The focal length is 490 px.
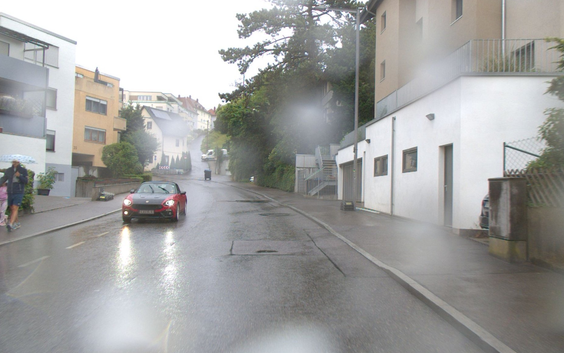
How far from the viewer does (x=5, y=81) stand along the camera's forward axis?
26753mm

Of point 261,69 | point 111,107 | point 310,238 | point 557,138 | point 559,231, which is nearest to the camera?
point 559,231

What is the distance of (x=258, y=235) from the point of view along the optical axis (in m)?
12.4

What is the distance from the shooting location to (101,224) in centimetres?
1526

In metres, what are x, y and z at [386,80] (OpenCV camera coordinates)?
(6.10, -5.31, 28.71)

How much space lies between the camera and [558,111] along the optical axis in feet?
25.1

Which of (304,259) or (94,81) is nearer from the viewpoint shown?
(304,259)

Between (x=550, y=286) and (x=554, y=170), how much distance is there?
6.83ft

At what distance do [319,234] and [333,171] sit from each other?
25295 mm

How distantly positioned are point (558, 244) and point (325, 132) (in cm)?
3922

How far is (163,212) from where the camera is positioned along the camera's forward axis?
52.5 feet

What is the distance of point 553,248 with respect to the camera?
7.45 m

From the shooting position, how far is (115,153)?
4115 cm

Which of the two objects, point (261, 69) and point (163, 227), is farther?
point (261, 69)

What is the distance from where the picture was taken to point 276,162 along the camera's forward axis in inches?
1789

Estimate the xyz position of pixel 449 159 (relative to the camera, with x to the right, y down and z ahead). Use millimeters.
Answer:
(4582, -450, 13445)

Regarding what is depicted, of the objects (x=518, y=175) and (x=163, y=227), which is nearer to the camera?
(x=518, y=175)

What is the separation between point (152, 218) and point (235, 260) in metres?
7.62

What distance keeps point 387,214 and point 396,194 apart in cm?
123

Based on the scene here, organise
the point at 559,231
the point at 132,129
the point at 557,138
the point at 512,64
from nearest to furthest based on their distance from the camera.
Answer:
1. the point at 559,231
2. the point at 557,138
3. the point at 512,64
4. the point at 132,129

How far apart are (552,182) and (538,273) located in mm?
1358

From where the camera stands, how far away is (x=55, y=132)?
1347 inches

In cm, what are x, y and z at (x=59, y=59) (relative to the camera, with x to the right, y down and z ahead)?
(-1544, -776, 3446)
